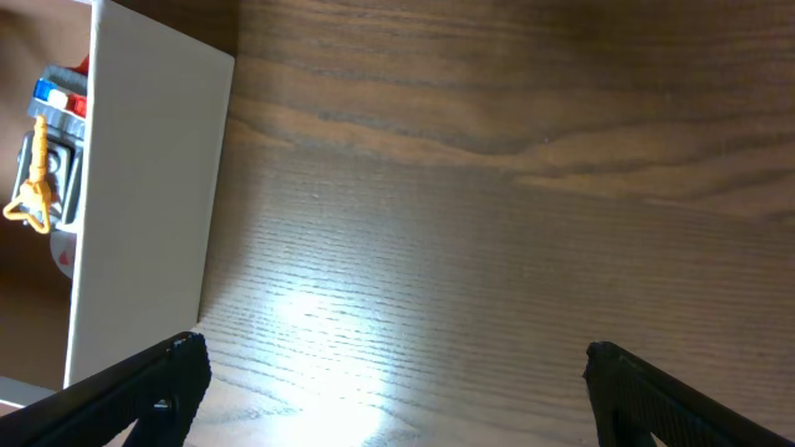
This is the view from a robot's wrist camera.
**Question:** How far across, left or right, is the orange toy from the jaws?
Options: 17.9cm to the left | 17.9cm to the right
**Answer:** 17.9cm to the left

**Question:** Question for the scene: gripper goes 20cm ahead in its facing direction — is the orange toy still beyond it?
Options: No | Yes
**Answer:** No

